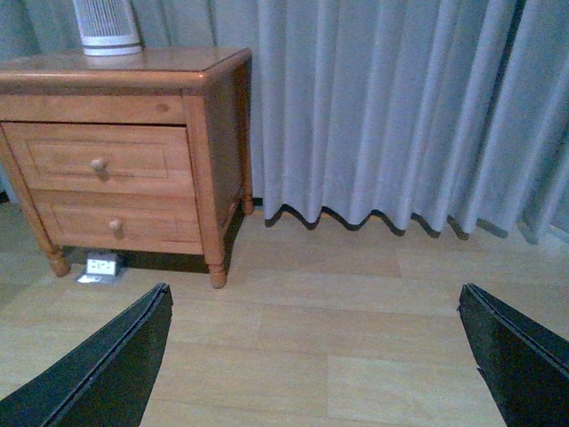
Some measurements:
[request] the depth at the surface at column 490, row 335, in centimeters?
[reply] approx. 8.7 cm
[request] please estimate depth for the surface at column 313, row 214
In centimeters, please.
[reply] approx. 102.1 cm
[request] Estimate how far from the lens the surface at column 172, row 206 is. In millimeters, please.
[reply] approx. 724 mm
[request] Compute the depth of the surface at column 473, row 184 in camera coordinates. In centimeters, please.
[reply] approx. 87.0 cm
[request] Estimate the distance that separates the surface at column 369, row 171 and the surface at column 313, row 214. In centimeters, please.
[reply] approx. 19.8 cm
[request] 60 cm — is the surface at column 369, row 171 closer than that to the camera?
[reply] no
